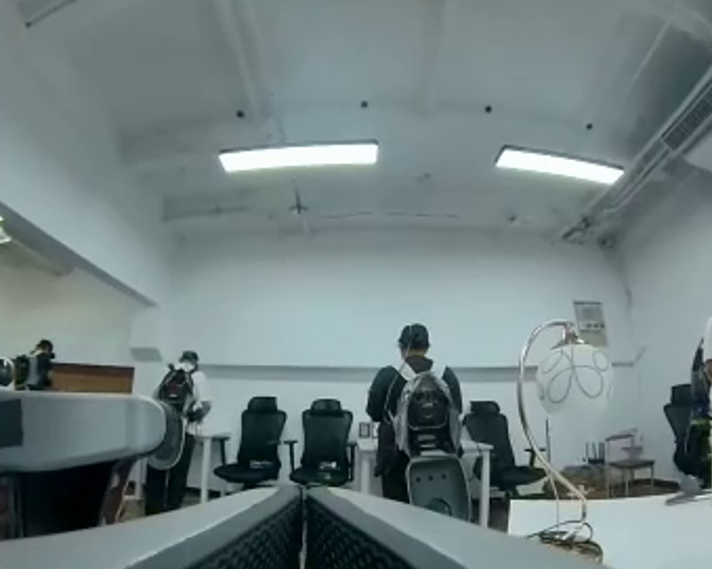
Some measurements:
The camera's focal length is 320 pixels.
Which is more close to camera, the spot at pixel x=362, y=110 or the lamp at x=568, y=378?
The lamp at x=568, y=378
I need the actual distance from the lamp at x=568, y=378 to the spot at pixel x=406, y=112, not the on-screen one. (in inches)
Approx. 103.7 inches
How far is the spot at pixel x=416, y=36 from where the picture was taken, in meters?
Approx. 2.002 meters
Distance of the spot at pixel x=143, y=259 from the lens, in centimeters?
Approx. 281.4 centimeters
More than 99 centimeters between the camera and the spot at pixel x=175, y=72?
Yes
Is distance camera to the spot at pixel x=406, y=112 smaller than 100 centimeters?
No
